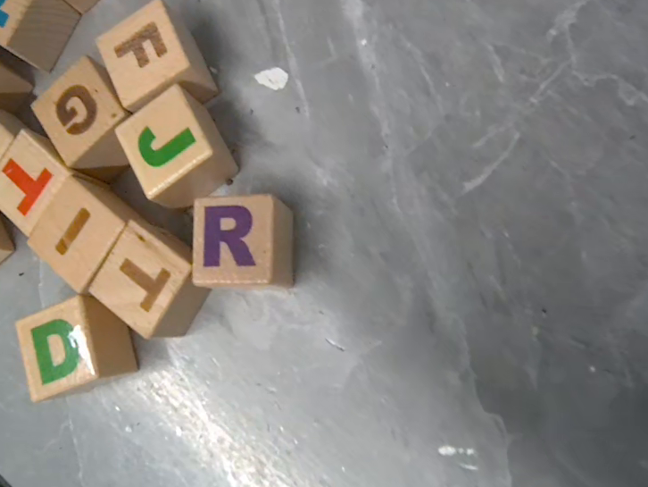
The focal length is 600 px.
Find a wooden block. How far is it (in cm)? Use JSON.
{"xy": [74, 341], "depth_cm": 21.6}
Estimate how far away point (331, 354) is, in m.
0.223
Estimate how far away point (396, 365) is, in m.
0.216
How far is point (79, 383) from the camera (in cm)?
21.4
